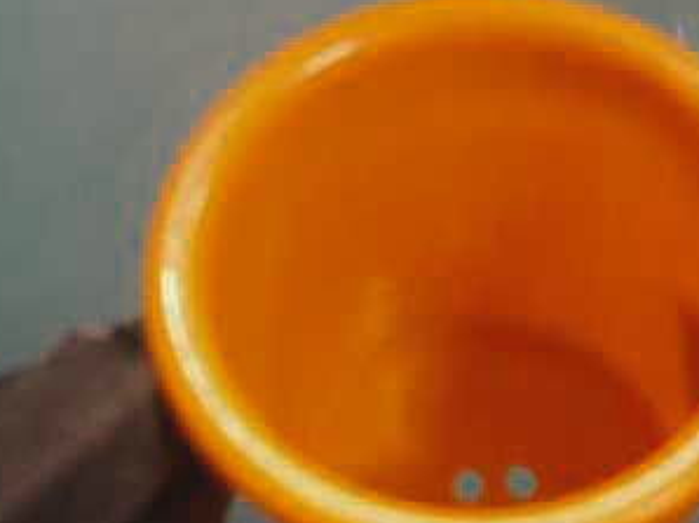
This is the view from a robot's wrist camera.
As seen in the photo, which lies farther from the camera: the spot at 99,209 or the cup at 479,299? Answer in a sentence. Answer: In terms of distance to the camera, between the spot at 99,209 and the cup at 479,299 the larger belongs to the spot at 99,209.
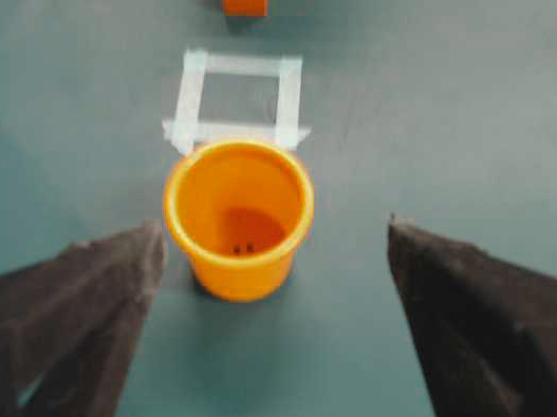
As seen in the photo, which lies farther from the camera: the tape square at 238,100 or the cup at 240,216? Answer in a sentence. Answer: In terms of distance to the camera, between the tape square at 238,100 and the cup at 240,216 the larger belongs to the tape square.
